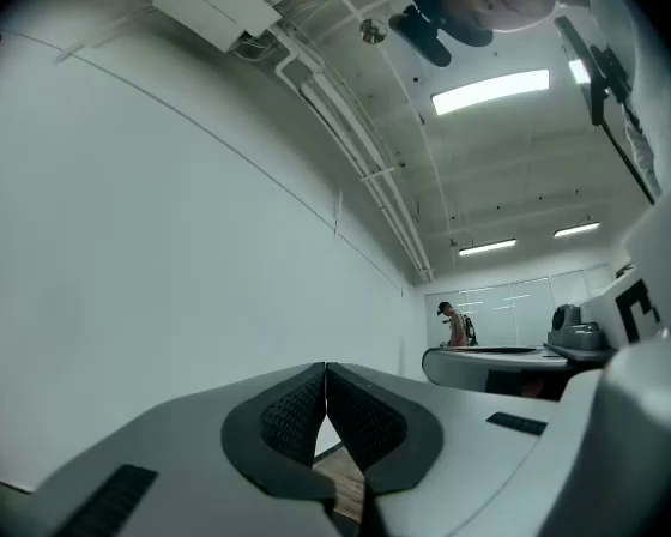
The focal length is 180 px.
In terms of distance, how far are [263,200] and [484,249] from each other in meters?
4.278

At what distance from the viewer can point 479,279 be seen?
397.6 centimetres

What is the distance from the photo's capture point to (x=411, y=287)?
4484 mm

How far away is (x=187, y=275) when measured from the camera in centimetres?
67.2

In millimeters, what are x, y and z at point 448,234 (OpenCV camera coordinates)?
(2740, -841, 3992)

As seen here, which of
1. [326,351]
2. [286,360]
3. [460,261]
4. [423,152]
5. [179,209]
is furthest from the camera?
[460,261]

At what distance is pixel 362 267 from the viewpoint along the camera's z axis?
222.2 cm

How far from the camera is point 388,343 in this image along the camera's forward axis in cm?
257.9

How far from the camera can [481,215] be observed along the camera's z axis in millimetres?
3593

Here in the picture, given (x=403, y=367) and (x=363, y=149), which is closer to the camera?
(x=363, y=149)

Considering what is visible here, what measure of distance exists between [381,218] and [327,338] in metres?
2.573

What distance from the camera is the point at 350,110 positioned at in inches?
48.84

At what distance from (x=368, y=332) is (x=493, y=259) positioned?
422.8cm

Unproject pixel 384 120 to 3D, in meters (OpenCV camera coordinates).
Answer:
(0.673, -1.997, 2.034)

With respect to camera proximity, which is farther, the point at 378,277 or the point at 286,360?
the point at 378,277

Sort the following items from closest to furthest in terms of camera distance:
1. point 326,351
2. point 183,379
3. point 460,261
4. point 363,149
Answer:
point 183,379 < point 326,351 < point 363,149 < point 460,261

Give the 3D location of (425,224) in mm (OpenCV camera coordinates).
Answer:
(2209, -1077, 4145)

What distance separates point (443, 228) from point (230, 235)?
461.9 cm

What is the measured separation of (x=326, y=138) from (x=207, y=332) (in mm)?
2446

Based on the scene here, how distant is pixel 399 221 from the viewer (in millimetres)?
2508

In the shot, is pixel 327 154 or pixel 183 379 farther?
pixel 327 154

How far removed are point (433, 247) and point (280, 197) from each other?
187.94 inches

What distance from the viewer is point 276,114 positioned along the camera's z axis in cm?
134.0
